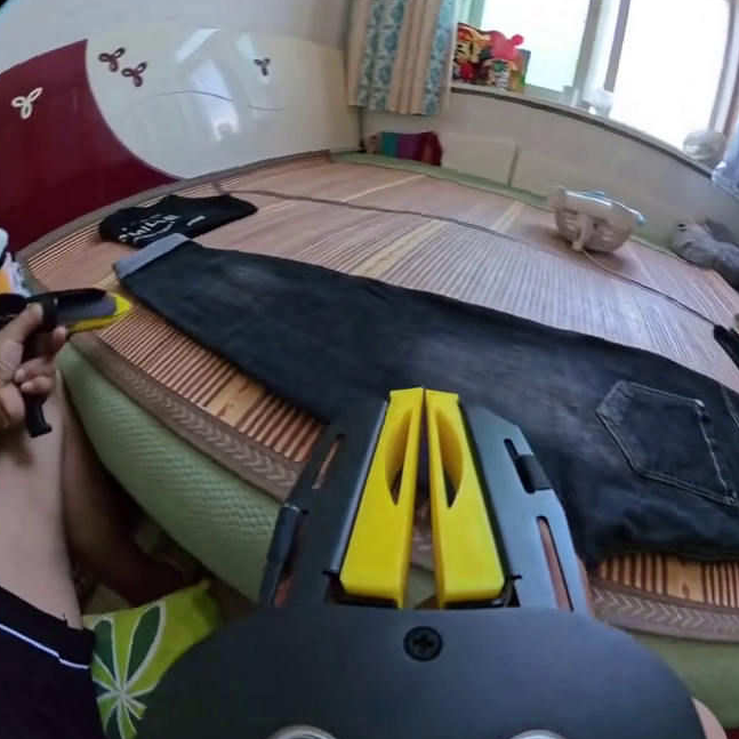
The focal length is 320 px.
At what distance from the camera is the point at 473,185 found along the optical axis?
66.16 inches

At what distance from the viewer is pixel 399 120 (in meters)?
2.031

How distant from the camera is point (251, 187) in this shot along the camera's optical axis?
4.499 feet

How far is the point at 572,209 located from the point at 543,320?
78.5 centimetres

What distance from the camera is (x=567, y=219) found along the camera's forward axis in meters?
1.052

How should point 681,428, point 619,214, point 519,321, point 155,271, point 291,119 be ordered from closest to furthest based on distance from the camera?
point 681,428 → point 519,321 → point 155,271 → point 619,214 → point 291,119

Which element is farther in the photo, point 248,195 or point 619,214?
point 248,195

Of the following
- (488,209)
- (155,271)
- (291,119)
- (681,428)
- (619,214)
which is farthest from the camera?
(291,119)

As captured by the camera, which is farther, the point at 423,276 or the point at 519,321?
the point at 423,276

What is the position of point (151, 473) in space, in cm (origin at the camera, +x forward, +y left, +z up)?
(37.8, 30.6, -13.3)

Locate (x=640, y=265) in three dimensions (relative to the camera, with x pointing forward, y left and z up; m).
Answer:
(0.982, -1.098, 0.466)

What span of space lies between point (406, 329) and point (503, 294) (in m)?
0.269

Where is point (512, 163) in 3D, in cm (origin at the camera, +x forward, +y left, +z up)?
(184.6, -93.3, 147.2)

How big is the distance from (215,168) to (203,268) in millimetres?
1106

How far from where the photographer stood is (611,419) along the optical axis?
1.136 feet

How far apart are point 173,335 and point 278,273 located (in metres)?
0.230

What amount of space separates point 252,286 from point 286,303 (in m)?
0.099

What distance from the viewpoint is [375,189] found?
1346 millimetres

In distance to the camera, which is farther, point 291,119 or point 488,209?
point 291,119

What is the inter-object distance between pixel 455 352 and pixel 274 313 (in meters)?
0.298

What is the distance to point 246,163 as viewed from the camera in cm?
148.1

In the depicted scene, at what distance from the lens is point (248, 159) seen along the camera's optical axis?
4.869ft

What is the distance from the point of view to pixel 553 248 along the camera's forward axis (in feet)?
3.117
